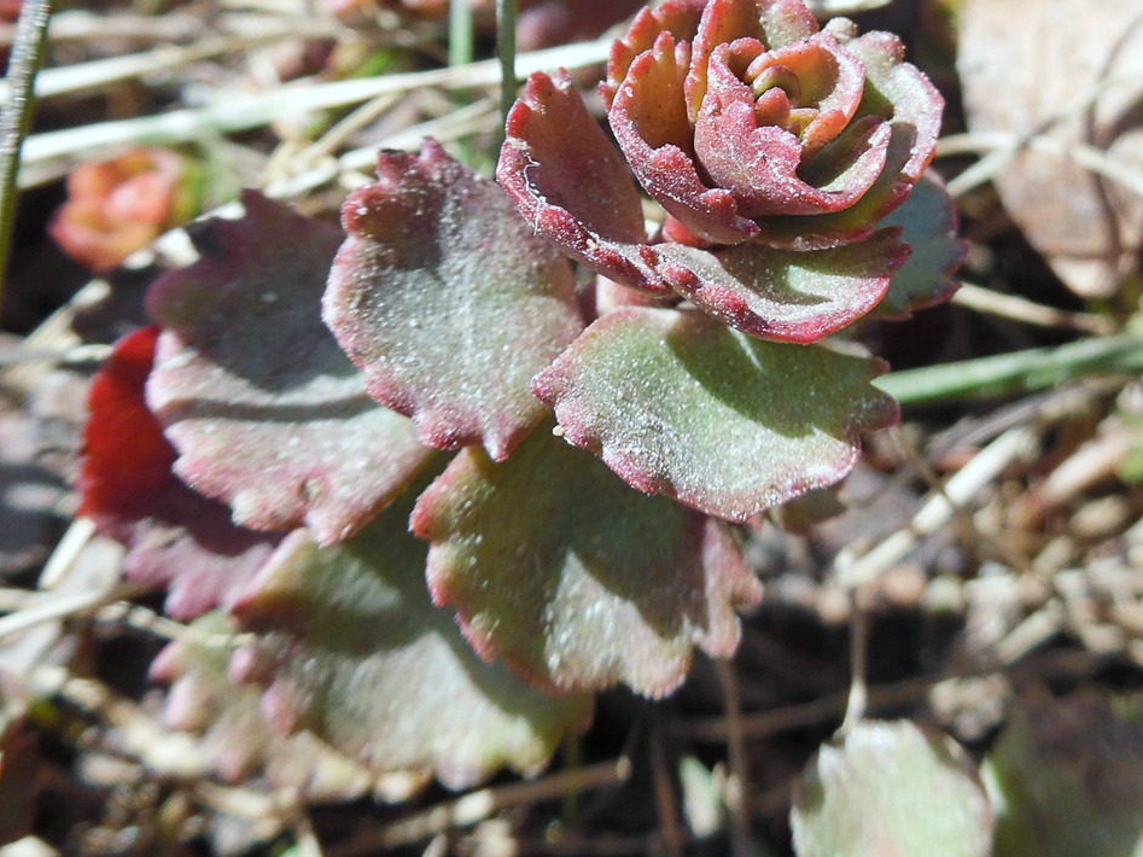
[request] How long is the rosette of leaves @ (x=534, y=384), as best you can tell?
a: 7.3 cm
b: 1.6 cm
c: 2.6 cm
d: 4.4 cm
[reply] d: 4.4 cm
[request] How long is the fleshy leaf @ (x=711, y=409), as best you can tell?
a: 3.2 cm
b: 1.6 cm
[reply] b: 1.6 cm
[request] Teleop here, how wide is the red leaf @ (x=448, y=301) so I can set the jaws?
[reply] 1.1 cm
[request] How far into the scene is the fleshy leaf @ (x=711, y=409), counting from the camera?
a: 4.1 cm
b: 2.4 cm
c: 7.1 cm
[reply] c: 7.1 cm
